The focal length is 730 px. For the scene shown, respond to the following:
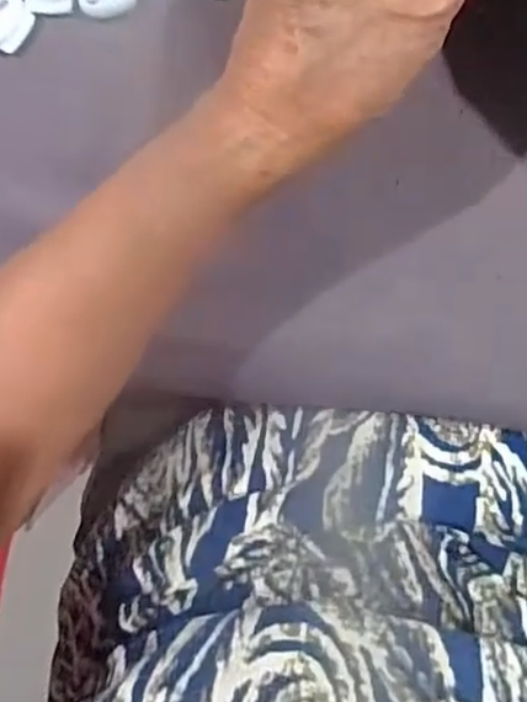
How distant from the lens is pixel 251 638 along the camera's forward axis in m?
0.229

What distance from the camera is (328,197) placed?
0.264 m

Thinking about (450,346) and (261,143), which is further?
(450,346)

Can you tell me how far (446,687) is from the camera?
0.704 feet

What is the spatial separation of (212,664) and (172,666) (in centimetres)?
1.2

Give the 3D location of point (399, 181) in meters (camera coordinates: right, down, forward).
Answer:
(0.051, -0.063, 0.265)

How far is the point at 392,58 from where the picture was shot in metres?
0.194

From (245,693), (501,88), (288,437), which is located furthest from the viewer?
(288,437)

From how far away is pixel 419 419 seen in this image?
0.297m

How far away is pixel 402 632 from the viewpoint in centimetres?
22.8

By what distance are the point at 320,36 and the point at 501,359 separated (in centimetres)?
15.1

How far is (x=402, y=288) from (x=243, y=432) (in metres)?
0.102

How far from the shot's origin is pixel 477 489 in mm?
275

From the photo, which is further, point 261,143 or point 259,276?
point 259,276

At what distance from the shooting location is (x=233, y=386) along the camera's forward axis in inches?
11.59

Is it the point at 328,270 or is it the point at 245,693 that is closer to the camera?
the point at 245,693

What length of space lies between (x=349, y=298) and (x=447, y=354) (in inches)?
1.78

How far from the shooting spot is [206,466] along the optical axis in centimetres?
33.6

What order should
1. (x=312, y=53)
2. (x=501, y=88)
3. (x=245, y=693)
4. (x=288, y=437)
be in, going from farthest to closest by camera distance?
(x=288, y=437), (x=501, y=88), (x=245, y=693), (x=312, y=53)

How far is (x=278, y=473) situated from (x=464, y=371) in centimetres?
8.6

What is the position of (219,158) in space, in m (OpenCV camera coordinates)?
(-0.013, -0.056, 0.207)

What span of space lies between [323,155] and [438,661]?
0.542 ft

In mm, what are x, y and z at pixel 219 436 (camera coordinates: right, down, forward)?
(-18, 36, 340)
